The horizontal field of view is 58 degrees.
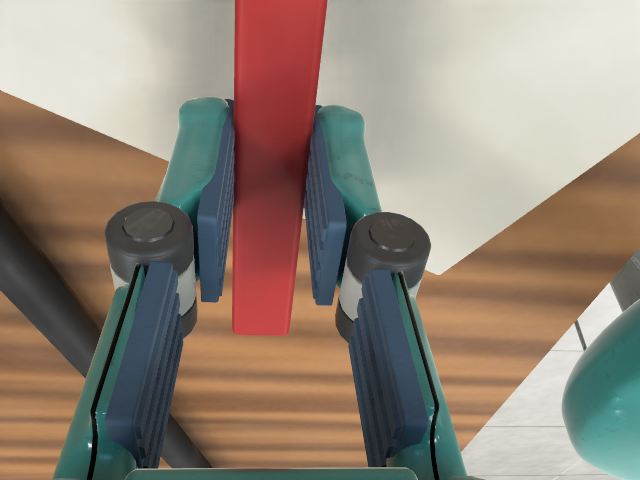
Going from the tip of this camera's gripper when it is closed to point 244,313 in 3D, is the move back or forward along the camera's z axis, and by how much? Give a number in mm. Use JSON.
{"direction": "forward", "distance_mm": 37}

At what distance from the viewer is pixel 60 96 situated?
171 millimetres

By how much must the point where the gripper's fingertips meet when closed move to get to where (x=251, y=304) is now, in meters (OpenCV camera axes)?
(-0.009, 0.033, 0.034)

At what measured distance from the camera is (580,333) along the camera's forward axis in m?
0.89

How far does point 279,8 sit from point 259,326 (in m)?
0.10

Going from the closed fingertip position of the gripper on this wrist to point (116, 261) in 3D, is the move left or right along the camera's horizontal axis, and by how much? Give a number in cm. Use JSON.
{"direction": "left", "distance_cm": 2.3}

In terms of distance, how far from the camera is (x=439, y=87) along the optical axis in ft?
0.57

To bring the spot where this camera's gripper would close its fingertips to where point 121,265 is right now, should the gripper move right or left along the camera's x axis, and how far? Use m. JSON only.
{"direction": "left", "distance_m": 0.022}

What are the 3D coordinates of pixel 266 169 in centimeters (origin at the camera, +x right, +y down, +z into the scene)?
(-1.3, -1.7, 13.7)

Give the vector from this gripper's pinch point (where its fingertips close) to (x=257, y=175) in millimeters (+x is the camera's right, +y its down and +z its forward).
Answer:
(-3, -1, 3)

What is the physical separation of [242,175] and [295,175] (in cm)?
1.3

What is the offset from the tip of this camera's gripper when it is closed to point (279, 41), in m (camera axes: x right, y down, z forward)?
(0.003, -0.026, -0.019)

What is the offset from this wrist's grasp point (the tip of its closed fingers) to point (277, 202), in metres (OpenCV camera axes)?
(0.001, 0.005, 0.009)

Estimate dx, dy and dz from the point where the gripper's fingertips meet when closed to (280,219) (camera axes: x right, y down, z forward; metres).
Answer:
(0.001, 0.009, 0.013)

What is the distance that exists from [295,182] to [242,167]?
0.044 ft

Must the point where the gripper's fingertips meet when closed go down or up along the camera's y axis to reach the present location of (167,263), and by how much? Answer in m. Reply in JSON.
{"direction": "down", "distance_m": 0.018}

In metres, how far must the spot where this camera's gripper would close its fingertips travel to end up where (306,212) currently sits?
0.01

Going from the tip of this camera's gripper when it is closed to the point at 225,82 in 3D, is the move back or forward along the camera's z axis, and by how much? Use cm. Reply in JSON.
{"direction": "forward", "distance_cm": 3.4}

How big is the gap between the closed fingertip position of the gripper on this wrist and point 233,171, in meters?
0.01

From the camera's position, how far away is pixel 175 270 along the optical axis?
10.0 cm
